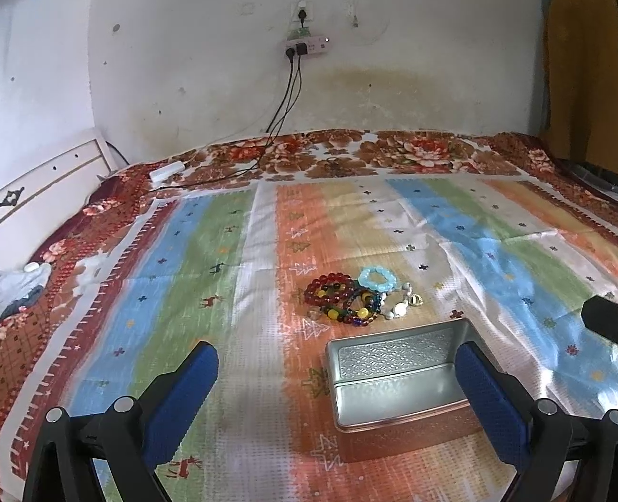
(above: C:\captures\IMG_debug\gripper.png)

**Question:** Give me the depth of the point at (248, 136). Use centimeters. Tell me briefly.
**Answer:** The camera is 111.3 cm from the point at (248, 136).

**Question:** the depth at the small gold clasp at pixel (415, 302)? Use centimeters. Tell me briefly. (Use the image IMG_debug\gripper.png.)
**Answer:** 38.0 cm or so.

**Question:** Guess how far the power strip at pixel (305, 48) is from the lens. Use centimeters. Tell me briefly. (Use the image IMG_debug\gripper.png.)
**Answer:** About 88.7 cm.

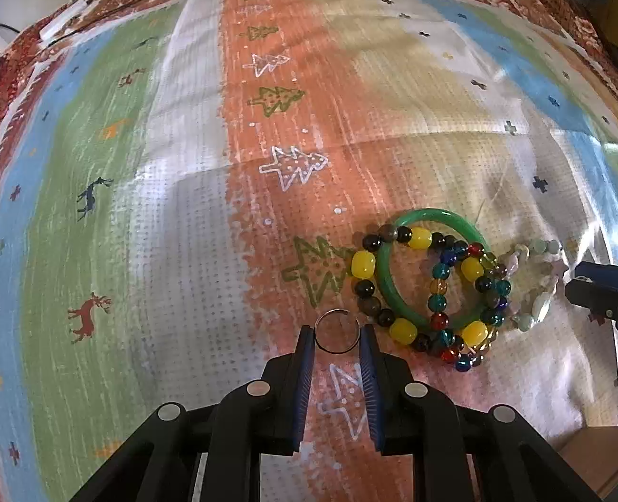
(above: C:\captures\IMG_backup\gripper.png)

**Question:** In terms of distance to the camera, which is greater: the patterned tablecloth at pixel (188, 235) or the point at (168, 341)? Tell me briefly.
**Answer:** I think the patterned tablecloth at pixel (188, 235).

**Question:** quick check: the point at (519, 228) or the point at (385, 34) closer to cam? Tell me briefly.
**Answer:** That's the point at (519, 228).

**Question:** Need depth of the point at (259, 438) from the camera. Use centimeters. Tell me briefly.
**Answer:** About 6.3 cm.

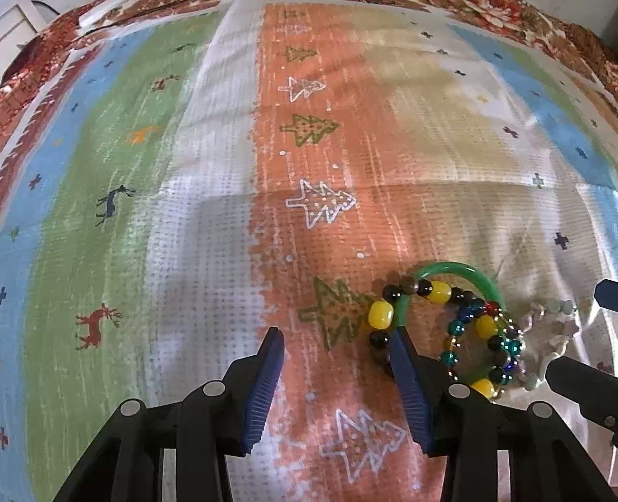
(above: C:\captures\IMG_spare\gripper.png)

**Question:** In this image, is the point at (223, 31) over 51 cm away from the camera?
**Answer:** No.

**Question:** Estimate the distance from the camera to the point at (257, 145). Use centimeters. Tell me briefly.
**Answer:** Roughly 19.8 cm.

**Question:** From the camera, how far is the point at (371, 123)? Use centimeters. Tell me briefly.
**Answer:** It's about 21.1 cm away.

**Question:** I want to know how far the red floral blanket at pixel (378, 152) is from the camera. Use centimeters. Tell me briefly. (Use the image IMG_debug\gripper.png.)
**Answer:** Roughly 100.3 cm.

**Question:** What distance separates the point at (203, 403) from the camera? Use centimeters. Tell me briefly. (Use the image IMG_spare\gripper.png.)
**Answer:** Looks like 6.8 cm.

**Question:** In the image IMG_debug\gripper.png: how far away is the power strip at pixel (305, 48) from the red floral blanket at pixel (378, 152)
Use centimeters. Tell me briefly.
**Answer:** 49.4 cm or so.

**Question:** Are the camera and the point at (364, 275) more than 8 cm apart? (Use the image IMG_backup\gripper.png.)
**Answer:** Yes.

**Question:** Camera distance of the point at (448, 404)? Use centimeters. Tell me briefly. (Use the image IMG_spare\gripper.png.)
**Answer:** It's 6.5 cm away.

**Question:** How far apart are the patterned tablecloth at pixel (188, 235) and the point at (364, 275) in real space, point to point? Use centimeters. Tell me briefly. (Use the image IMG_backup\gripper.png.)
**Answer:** 9.8 cm or so.

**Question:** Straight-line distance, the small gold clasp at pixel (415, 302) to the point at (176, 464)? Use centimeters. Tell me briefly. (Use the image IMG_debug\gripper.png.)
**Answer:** I get 35.4 cm.

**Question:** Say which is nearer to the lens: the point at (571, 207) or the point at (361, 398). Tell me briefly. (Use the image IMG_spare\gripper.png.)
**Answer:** Closer: the point at (361, 398)

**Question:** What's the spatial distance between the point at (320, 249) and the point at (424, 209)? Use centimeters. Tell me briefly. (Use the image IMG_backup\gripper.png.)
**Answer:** That's roughly 6.7 cm.

